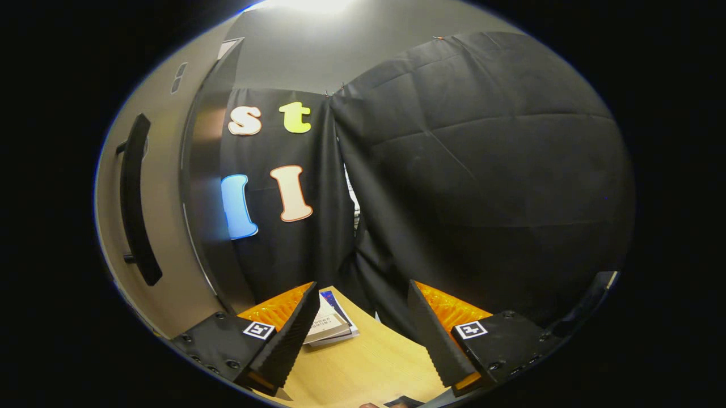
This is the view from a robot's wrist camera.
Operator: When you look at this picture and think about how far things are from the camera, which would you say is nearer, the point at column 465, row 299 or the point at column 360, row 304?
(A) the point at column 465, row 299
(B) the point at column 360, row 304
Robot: (A)
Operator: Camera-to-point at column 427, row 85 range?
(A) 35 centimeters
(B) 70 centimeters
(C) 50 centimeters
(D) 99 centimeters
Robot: (C)
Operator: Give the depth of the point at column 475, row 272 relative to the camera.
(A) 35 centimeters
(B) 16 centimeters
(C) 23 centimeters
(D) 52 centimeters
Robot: (D)
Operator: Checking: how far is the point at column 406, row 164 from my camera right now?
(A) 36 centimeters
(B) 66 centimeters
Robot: (B)
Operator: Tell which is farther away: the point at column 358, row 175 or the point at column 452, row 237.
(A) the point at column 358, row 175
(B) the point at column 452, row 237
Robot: (A)
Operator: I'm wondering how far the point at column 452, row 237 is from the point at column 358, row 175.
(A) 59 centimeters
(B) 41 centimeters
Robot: (A)
